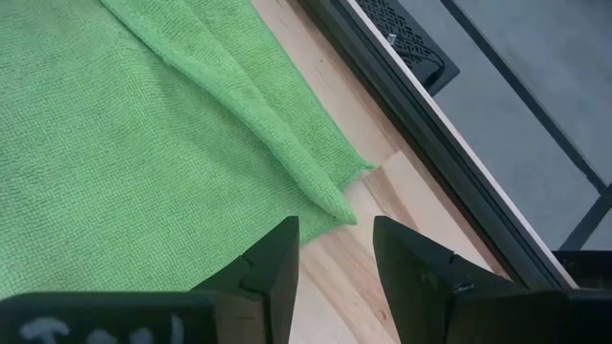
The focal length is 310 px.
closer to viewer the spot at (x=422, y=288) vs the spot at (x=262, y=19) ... spot at (x=422, y=288)
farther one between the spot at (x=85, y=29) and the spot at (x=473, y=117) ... spot at (x=473, y=117)
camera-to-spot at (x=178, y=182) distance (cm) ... 18
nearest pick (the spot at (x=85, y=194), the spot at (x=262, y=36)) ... spot at (x=85, y=194)
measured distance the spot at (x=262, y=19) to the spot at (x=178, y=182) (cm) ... 13
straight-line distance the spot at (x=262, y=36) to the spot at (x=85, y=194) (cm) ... 15
